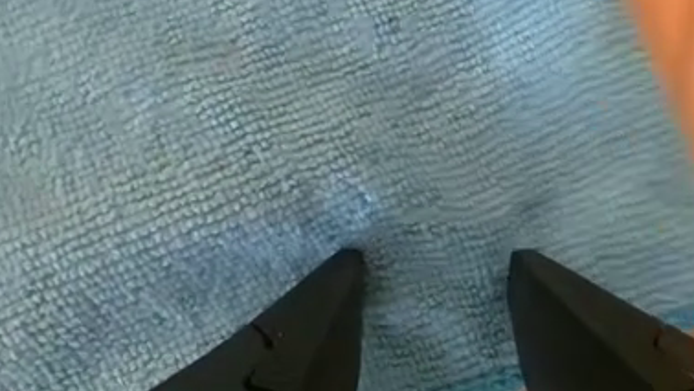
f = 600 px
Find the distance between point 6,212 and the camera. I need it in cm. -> Around 11.1 cm
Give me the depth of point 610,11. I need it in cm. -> Around 11.1 cm
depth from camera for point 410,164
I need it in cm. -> Around 11.1 cm
